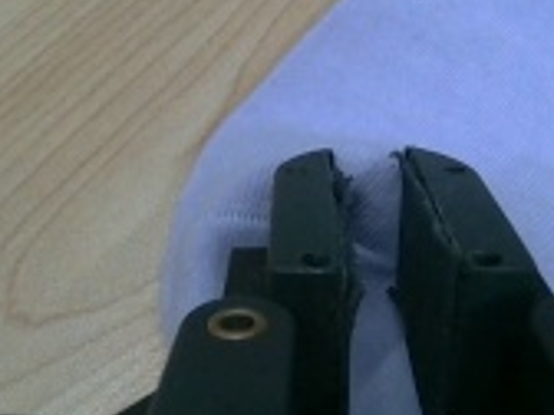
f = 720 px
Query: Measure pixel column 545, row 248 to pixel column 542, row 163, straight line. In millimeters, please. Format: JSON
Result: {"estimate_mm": 16}
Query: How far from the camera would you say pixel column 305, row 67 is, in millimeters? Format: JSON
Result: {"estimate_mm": 122}
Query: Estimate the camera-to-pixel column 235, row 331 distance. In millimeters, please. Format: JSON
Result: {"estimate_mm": 71}
